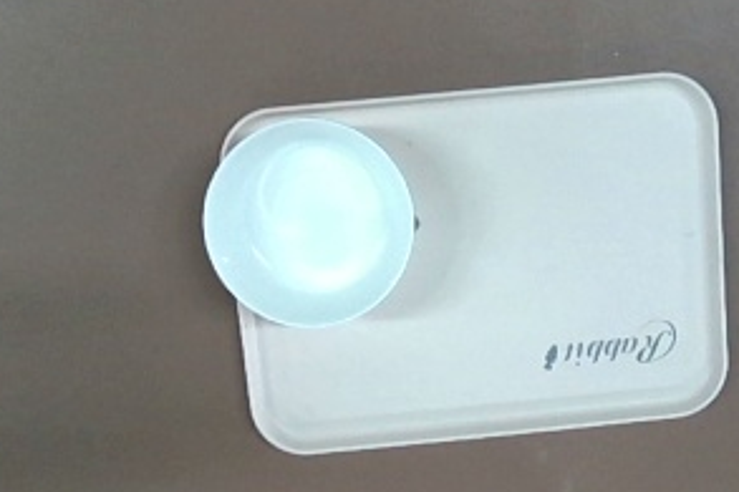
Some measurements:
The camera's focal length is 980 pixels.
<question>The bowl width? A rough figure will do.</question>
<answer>0.12 meters</answer>
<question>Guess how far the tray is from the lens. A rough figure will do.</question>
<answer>0.62 meters</answer>
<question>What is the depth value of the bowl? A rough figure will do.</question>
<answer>0.59 meters</answer>
